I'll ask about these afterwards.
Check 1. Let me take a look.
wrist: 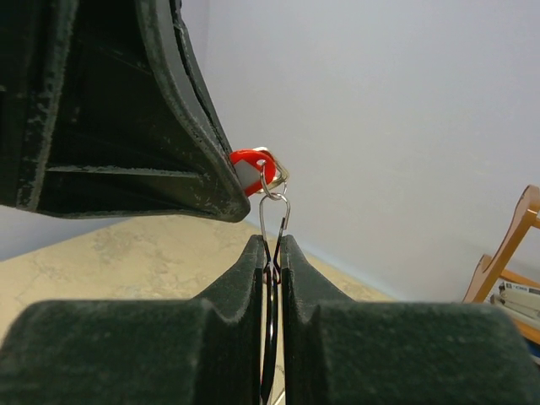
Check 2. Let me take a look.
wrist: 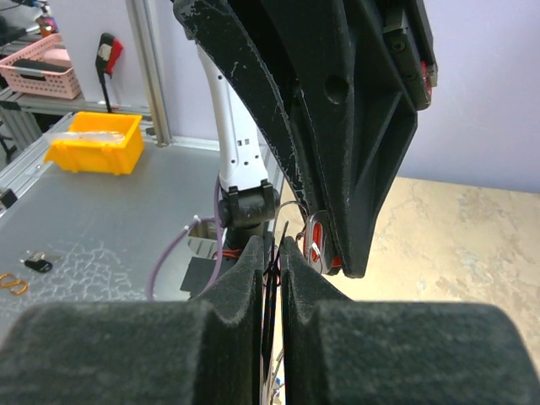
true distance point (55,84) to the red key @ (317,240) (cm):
112
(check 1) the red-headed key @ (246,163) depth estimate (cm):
13
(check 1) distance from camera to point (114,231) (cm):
72
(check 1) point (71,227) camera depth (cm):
70
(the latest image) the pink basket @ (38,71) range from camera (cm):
94
